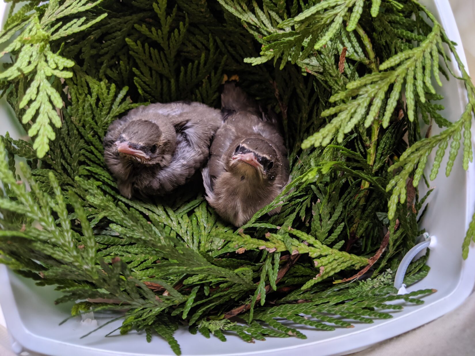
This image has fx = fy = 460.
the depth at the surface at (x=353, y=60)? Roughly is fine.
12 inches
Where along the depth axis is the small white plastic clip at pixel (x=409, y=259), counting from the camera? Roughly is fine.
11 inches
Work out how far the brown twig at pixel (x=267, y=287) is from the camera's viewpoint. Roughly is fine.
12 inches
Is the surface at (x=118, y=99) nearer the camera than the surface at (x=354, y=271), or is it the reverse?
the surface at (x=354, y=271)
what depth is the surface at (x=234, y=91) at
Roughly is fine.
15 inches
